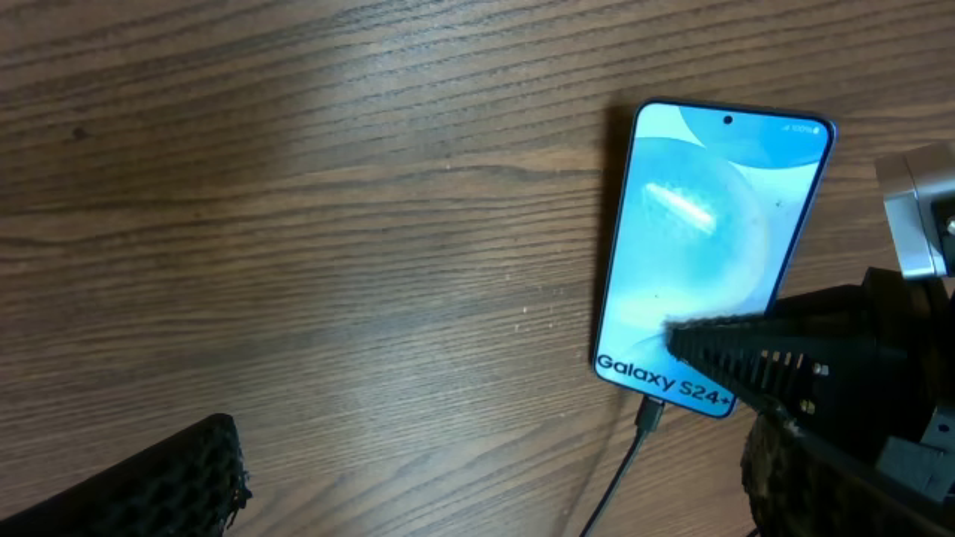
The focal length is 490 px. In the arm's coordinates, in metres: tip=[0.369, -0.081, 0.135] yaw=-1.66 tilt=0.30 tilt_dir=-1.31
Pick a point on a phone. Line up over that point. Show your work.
Phone: at (724, 161)
Going straight down, the gripper lands at: (388, 237)
Offset right in the image: about 0.137 m
Offset up in the image: about 0.038 m
Image right, in the arm's axes = (cos(yaw), sin(yaw)) = (cos(-1.66), sin(-1.66)) = (-0.089, -0.996)
Image up, in the arm's axes = (-sin(yaw), cos(yaw)) = (0.996, -0.089)
Move = offset right * image right + offset up * image up = 0.137 * (-0.089, -0.996) + 0.038 * (0.996, -0.089) = (0.026, -0.140) m
Goal = tip + move = (0.369, -0.081) + (0.026, -0.140) = (0.395, -0.221) m
Distance to move = sqrt(0.026^2 + (-0.140)^2) = 0.142 m
Lined up before moving (within 0.02 m)? 0.142 >= 0.02, so no
